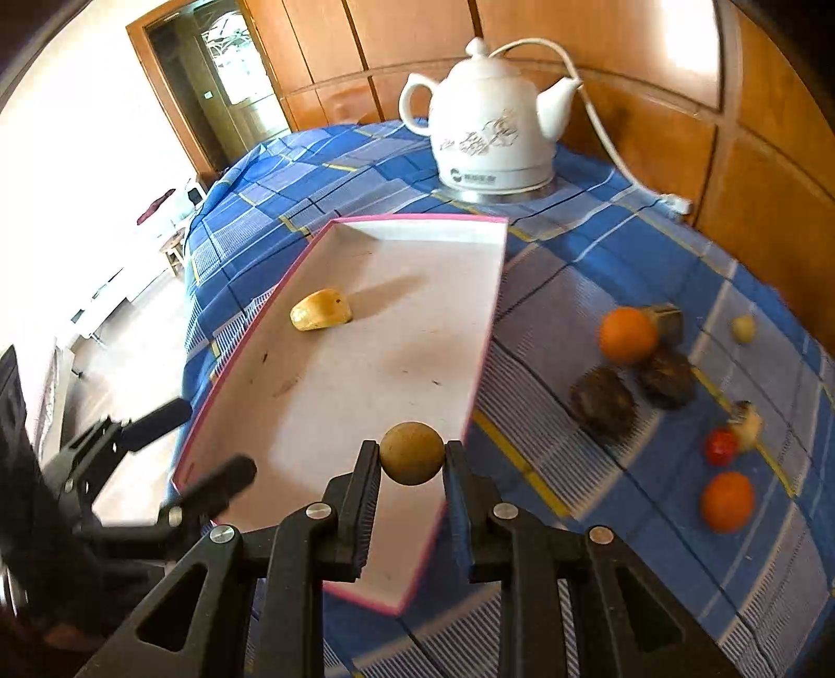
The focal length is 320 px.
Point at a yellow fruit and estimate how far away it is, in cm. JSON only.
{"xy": [326, 307], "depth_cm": 24.3}
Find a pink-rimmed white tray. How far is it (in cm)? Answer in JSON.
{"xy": [297, 401], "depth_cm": 22.8}
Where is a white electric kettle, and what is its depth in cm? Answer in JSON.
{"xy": [494, 133], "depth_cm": 25.5}
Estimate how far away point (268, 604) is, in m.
0.045
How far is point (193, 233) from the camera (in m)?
0.551
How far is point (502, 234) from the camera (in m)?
0.258
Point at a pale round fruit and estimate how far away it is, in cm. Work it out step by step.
Position in the image: (410, 446)
Edges: (380, 453), (443, 453)
Span in the image = 443 − 380 = 63 px
Real span ≈ 2.3 cm
Distance = focal length × real span / span in the image = 320 × 2.3 / 63 = 11.7 cm
